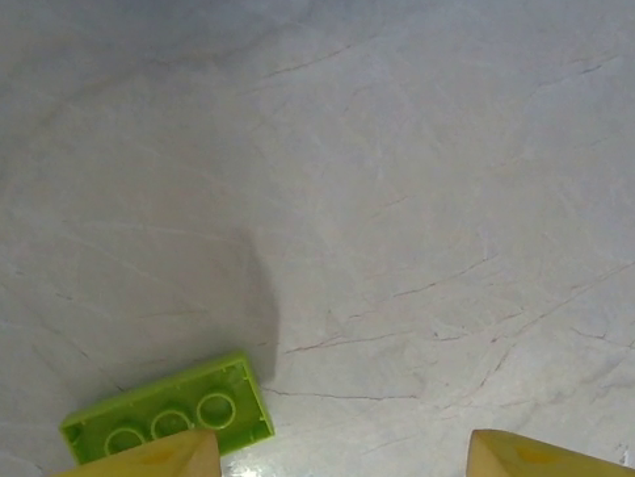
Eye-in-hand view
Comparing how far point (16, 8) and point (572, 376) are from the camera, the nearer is point (16, 8).
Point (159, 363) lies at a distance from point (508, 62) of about 0.167 m.
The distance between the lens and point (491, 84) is 0.189 m.
